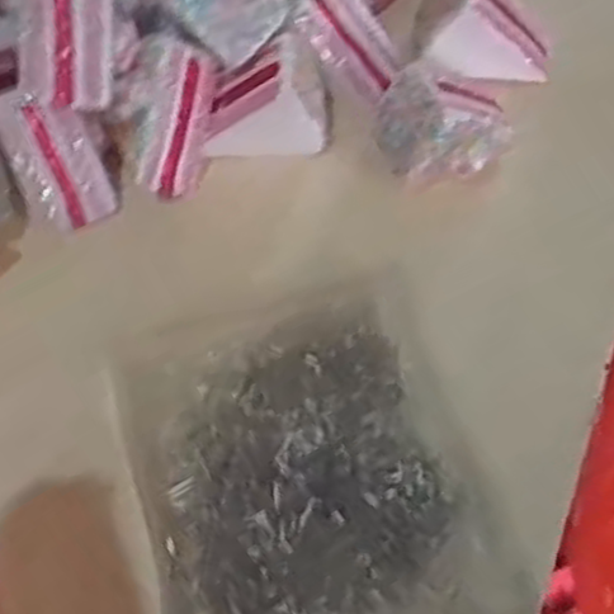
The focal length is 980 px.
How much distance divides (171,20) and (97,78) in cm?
8.0

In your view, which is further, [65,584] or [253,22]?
[253,22]

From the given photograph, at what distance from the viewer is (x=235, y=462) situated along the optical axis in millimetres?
544

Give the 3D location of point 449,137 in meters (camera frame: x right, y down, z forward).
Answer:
(0.087, -0.104, 0.609)

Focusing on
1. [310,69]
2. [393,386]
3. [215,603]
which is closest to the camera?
[215,603]

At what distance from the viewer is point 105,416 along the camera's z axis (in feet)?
1.851

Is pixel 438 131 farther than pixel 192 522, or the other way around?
pixel 438 131

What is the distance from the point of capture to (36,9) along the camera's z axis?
561mm

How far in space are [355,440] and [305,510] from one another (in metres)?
0.049

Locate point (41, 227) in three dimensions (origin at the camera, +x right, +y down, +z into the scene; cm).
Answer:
(-16.5, -4.9, 60.7)

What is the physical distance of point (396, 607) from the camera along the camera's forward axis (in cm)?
52.1

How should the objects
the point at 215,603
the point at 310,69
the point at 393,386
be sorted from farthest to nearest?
the point at 310,69, the point at 393,386, the point at 215,603

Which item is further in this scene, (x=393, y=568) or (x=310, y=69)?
(x=310, y=69)

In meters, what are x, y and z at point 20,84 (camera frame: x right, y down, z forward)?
(-0.171, -0.133, 0.583)

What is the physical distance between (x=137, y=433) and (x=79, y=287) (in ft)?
0.349

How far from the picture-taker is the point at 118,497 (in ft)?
1.766

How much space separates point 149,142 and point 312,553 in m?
0.264

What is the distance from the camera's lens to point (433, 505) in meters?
0.541

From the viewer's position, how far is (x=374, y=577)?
20.66 inches

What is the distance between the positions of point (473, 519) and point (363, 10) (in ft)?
1.134

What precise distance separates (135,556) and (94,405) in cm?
9.4

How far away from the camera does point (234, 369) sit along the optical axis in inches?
23.11

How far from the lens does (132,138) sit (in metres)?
0.602
